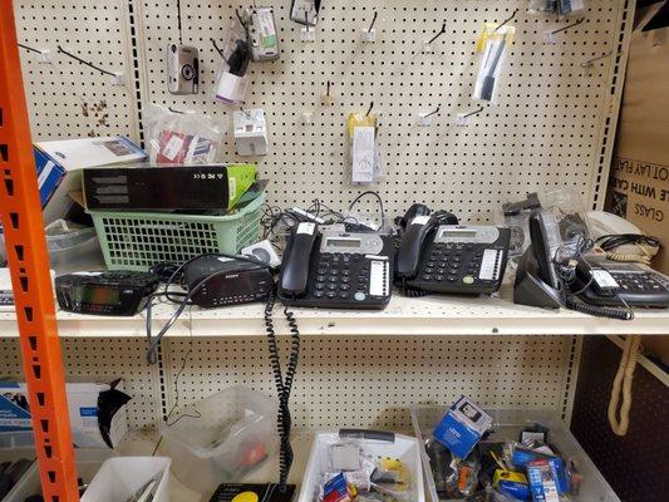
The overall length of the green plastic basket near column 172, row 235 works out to 333 millimetres.
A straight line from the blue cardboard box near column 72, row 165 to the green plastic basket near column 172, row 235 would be 245 millimetres long.
